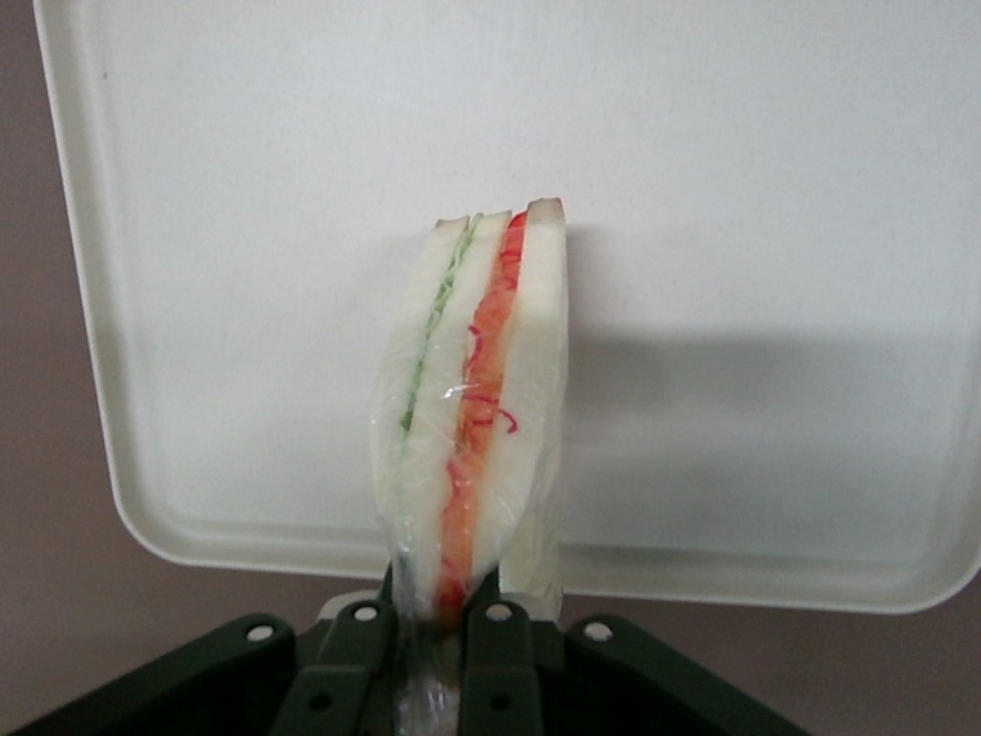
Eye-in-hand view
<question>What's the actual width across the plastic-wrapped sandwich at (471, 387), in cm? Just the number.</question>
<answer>4.7</answer>
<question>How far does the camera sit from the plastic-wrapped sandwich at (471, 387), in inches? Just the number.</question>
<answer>5.7</answer>
